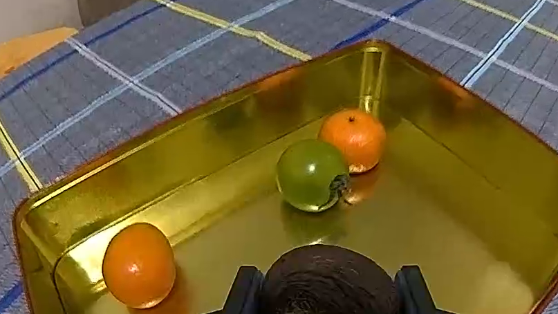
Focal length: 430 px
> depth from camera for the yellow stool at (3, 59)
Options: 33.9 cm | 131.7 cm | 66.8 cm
66.8 cm
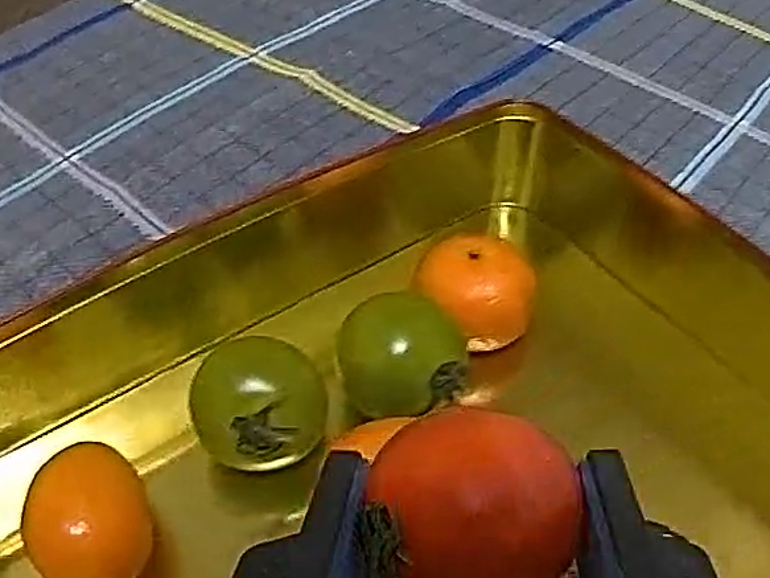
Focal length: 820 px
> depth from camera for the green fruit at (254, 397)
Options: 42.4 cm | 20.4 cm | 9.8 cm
20.4 cm
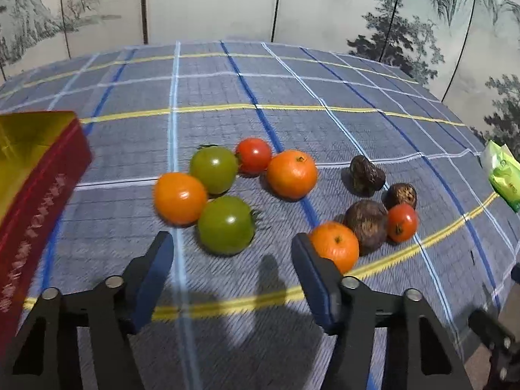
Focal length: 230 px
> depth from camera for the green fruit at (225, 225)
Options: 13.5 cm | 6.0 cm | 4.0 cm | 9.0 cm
13.5 cm
